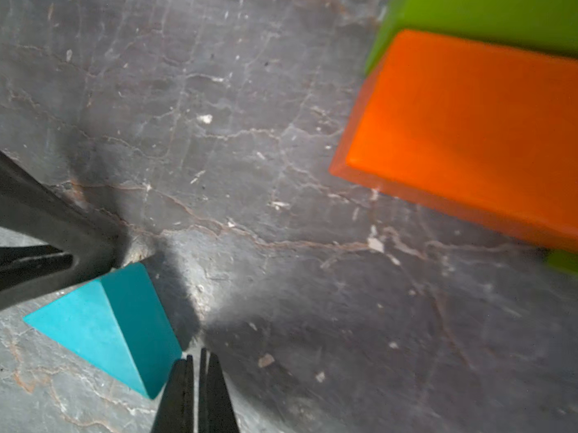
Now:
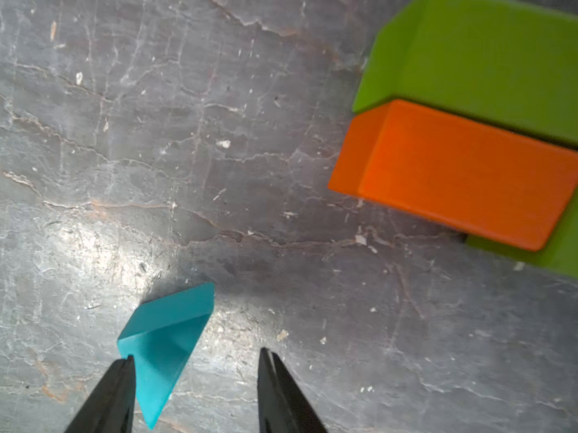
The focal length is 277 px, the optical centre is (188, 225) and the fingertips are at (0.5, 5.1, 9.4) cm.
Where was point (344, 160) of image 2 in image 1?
[345, 132]
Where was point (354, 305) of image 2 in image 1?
[366, 334]
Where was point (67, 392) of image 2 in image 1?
[35, 383]
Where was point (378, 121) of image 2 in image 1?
[380, 65]
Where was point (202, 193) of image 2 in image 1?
[178, 175]
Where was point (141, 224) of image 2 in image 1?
[115, 206]
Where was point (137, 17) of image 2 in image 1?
out of view
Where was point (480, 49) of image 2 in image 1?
out of view
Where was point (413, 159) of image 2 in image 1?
[430, 112]
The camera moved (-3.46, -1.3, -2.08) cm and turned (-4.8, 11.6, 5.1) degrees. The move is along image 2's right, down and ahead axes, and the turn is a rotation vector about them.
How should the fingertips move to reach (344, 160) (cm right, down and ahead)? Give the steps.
Same point in image 1: (345, 132)
Lens distortion: small
Corrected for the turn = (345, 132) rotated by (4.8, -11.6, -5.1) degrees = (272, 104)
Shift in x = 272 - 344 = -72 px
Pixels from centre = 272 - 188 = 84 px
Depth = (focal length * move right - pixels from centre * move ahead) / shift = (277 * (-3.46) - 84 * (-2.08)) / (-72) = (-958.42 - (-174.72)) / (-72) = -783.7 / (-72) = 10.9 cm
Right of the camera: about 6.2 cm
Down from the camera: about -2.4 cm
Offset = (right, down, depth) - fingertips = (6.2, -2.4, 10.9) - (0.5, 5.1, 9.4) = (5.7, -7.5, 1.5) cm
If I closed now, would that point be between the fingertips? no
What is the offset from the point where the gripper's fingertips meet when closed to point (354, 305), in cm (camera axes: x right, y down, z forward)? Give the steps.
Same point in image 1: (366, 334)
Lens distortion: small
Corrected for the turn = (366, 334) rotated by (4.8, -11.6, -5.1) degrees = (298, 287)
Shift in x = 298 - 354 = -56 px
Pixels from centre = 298 - 188 = 110 px
Depth = (focal length * move right - pixels from centre * move ahead) / shift = (277 * (-3.46) - 110 * (-2.08)) / (-56) = (-958.42 - (-228.8)) / (-56) = -729.62 / (-56) = 13.0 cm
Right of the camera: about 7.8 cm
Down from the camera: about 3.5 cm
Offset = (right, down, depth) - fingertips = (7.8, 3.5, 13.0) - (0.5, 5.1, 9.4) = (7.3, -1.6, 3.6) cm
If I closed now, would that point be between the fingertips? no
